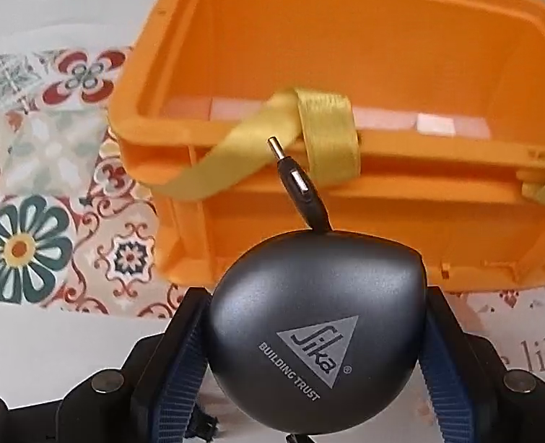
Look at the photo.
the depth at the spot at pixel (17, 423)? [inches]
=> Roughly 2.9 inches.
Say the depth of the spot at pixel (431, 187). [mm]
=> Roughly 197 millimetres.
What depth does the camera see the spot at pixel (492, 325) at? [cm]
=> Roughly 28.3 centimetres.
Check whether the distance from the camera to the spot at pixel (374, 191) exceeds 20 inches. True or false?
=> False.
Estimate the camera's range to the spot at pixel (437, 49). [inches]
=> Roughly 12.5 inches.
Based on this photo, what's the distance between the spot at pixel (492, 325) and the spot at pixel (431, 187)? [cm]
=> Roughly 15.0 centimetres.
